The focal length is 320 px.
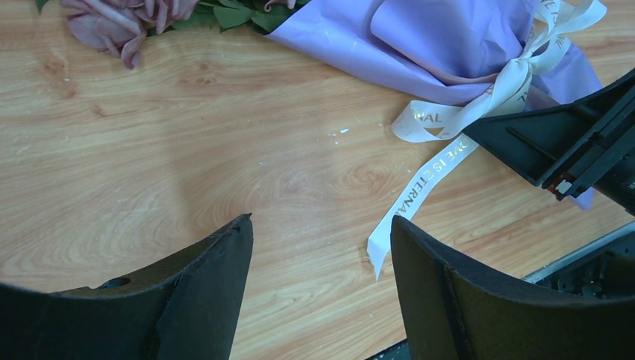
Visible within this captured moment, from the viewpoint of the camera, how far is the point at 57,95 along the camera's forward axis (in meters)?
0.209

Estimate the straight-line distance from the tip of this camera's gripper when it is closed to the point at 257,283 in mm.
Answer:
138

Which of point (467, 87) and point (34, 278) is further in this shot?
point (467, 87)

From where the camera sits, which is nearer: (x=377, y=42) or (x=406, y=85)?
(x=377, y=42)

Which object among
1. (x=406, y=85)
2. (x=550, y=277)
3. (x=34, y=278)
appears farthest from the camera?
(x=550, y=277)

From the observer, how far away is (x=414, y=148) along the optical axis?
1.045 ft

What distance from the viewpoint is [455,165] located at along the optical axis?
321 millimetres

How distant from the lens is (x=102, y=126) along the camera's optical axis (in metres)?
0.219

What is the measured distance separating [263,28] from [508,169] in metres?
0.306

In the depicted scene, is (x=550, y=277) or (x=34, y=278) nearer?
(x=34, y=278)

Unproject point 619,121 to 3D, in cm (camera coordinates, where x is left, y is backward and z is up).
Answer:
(-20.2, -21.9, 4.2)

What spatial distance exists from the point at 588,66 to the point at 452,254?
1.201 feet

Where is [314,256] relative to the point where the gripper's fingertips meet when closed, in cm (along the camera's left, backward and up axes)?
(0.7, -13.0, -4.6)

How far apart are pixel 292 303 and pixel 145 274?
0.209m

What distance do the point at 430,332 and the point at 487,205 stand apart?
305 millimetres

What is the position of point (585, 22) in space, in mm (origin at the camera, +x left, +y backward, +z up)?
(-243, -297, 149)

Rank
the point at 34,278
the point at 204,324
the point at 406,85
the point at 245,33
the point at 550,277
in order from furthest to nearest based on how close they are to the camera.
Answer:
1. the point at 550,277
2. the point at 406,85
3. the point at 245,33
4. the point at 34,278
5. the point at 204,324

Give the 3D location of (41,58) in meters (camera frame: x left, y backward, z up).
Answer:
(0.181, -0.205, 0.080)

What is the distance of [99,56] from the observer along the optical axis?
0.713ft

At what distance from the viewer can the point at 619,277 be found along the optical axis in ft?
1.295

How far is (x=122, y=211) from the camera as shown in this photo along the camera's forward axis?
22.4cm

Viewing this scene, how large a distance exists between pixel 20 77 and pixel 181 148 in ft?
0.334

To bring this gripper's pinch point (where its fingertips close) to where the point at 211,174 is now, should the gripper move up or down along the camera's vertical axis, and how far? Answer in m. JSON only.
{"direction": "up", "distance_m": 0.024}

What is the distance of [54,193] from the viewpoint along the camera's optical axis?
0.685 feet

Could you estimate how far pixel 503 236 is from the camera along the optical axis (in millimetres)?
368

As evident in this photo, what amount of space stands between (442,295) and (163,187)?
212 mm

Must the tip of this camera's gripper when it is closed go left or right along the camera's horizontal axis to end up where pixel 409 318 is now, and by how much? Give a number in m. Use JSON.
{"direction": "right", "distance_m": 0.032}
